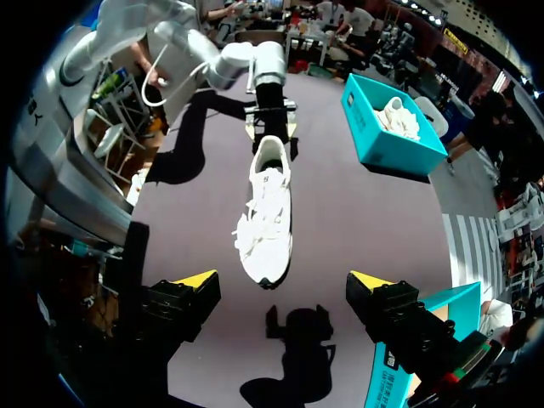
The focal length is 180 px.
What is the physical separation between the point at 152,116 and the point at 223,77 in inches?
80.75

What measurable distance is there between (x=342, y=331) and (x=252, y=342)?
18.9 cm

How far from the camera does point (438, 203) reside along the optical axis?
1.536ft

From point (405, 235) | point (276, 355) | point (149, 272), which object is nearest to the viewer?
point (276, 355)

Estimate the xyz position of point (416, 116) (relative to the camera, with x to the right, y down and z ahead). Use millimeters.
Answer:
(535, -374, 507)

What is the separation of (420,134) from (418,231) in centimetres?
39.0

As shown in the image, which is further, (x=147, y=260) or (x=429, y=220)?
(x=429, y=220)

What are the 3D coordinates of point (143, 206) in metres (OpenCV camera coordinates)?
(-0.384, -0.006, 0.378)

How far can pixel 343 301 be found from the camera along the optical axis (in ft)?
1.09

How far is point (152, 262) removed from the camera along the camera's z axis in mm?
325

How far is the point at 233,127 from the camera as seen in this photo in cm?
51.5

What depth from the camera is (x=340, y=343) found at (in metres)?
0.29

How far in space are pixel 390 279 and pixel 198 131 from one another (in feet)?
2.30

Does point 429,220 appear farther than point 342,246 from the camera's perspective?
Yes

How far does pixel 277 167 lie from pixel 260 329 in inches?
14.76

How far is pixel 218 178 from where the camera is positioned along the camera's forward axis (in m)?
0.43

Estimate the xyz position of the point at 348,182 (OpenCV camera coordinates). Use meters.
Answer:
(0.175, -0.072, 0.459)

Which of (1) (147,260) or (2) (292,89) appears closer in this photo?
(1) (147,260)

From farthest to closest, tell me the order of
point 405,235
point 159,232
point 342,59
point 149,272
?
1. point 342,59
2. point 405,235
3. point 159,232
4. point 149,272

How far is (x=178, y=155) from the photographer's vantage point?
1.490ft

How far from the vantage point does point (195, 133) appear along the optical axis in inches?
19.57

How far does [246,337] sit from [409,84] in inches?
188.55

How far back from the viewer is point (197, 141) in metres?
0.48
